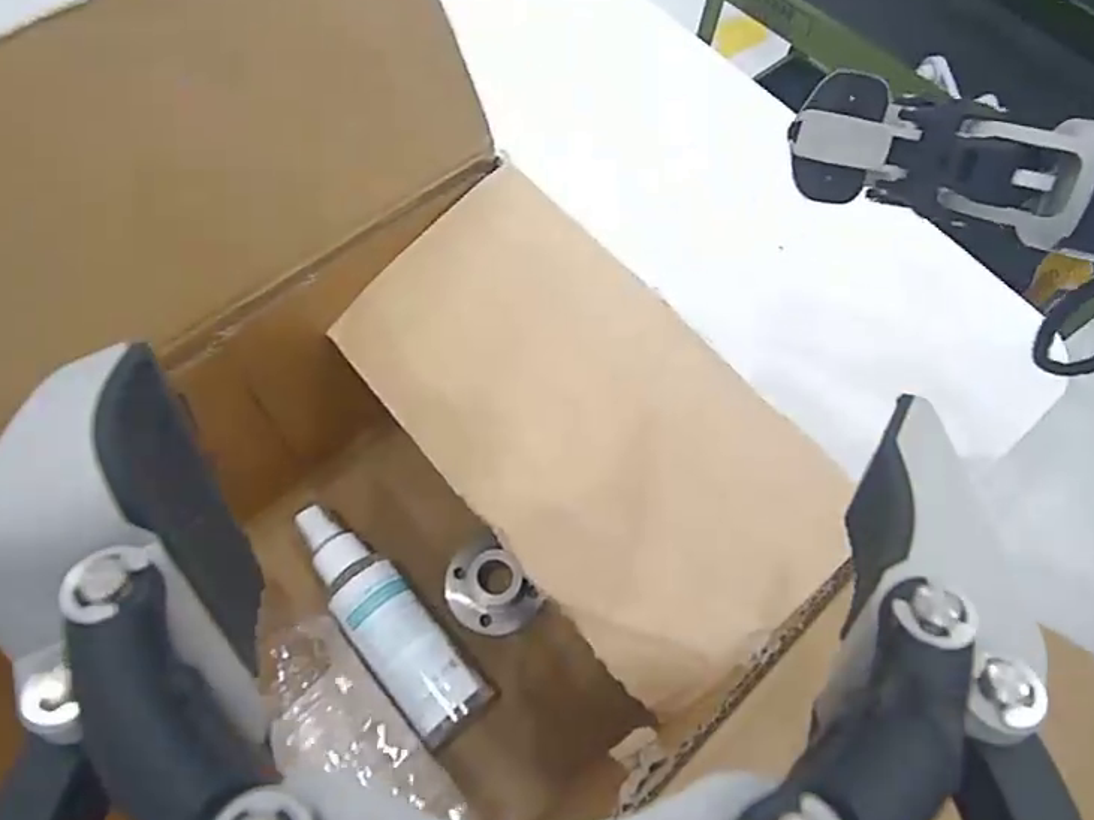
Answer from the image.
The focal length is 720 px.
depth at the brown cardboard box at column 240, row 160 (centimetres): 28.2
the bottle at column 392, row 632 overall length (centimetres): 14.4
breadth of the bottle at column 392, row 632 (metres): 0.039
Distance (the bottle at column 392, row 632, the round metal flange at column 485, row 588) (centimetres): 5.8
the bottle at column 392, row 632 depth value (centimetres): 35.4
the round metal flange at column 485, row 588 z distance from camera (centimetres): 39.0
